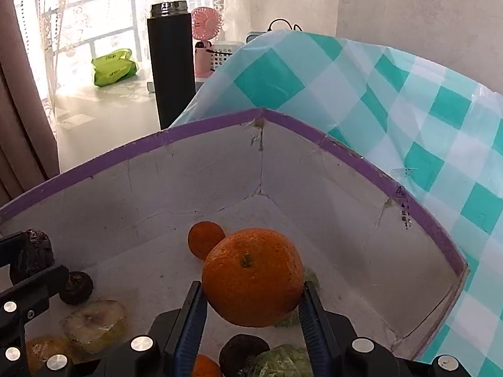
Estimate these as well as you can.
Give me the width of the orange at <254, 273>, please. Use cm. A rough figure will do. 4cm.
What's the distance from my viewpoint to the dark fruit at <243, 347>? Use cm. A rough figure will do. 21cm.
If you measured straight from the orange at <254, 273> to the dark fruit at <243, 347> with a ruler, what would you get? Use cm. A rough figure will do. 13cm.
